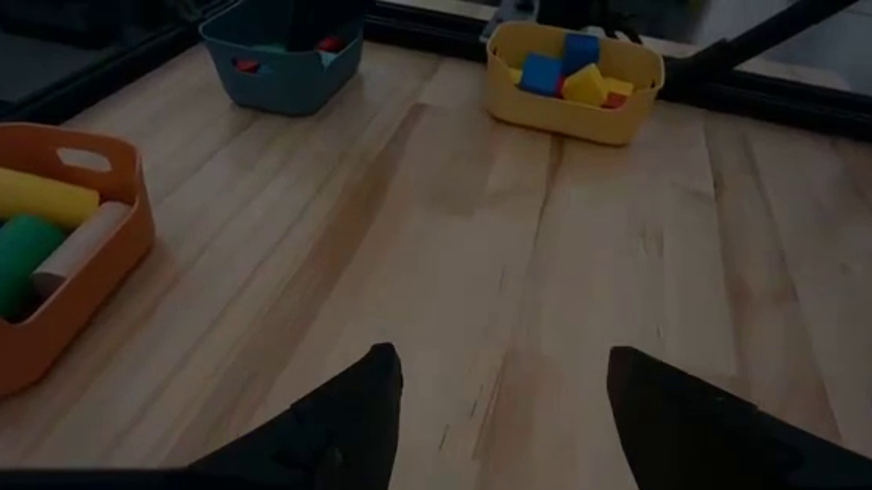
With the wrist camera held in place, toward which side should the yellow bin seen at (630, 63) be moved to centre it horizontally in the image? left
which way from the small yellow block seen at (585, 91) is the gripper in the image, left or right? left
Looking through the camera, how would the yellow bin seen at (630, 63) have to move, left/right, up/down and forward/back, to end up at the small blue block seen at (542, 69)? Measure in inches. No need to be exact. left: 3 / down: 1 / back: 1
